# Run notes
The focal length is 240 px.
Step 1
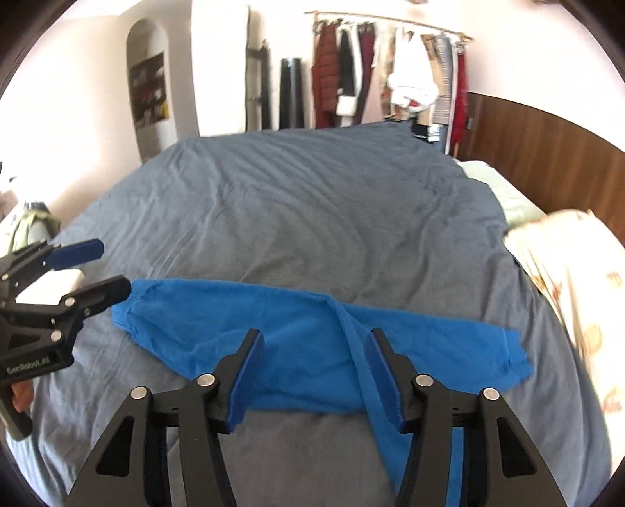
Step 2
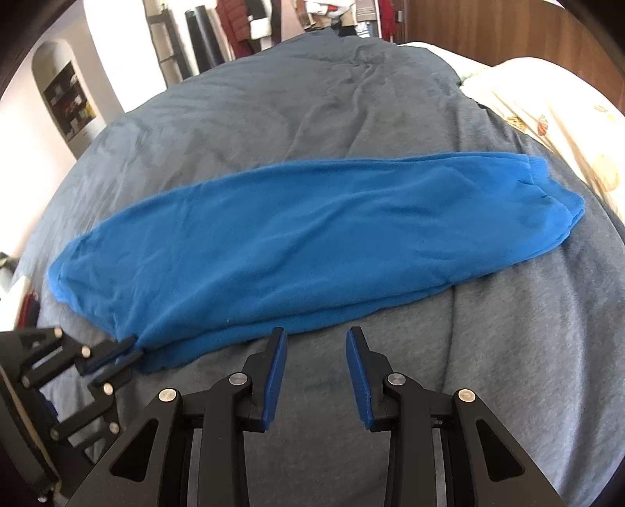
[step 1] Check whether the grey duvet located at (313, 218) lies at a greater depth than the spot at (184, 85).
No.
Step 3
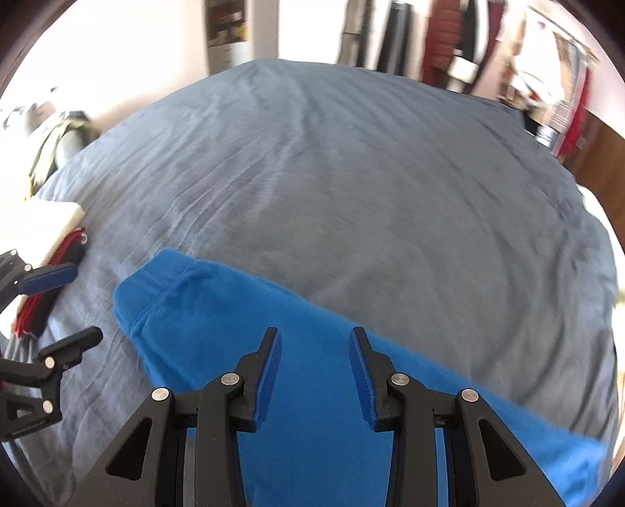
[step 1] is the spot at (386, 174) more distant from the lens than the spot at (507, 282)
Yes.
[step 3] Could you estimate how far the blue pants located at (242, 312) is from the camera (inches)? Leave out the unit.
7.6
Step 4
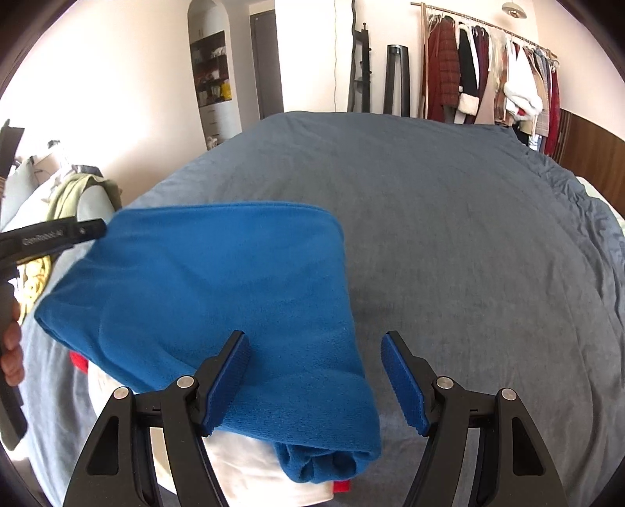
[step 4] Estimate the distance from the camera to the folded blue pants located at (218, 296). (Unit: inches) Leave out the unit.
5.4
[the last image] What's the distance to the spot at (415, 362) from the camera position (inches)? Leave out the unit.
3.3
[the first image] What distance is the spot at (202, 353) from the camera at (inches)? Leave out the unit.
11.7
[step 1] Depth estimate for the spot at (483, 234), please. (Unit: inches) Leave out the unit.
19.1
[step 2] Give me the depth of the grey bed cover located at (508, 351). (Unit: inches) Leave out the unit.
4.6
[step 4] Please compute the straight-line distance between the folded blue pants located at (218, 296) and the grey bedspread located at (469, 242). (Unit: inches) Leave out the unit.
14.2
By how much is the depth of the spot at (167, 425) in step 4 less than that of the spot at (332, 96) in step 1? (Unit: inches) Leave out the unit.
43.7
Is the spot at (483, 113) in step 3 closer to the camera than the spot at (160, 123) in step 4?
Yes.
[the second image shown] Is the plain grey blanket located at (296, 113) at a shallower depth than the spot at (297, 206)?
No.
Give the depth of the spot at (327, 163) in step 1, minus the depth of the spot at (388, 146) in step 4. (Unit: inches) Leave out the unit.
7.0
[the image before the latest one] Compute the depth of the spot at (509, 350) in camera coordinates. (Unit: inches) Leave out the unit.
7.5
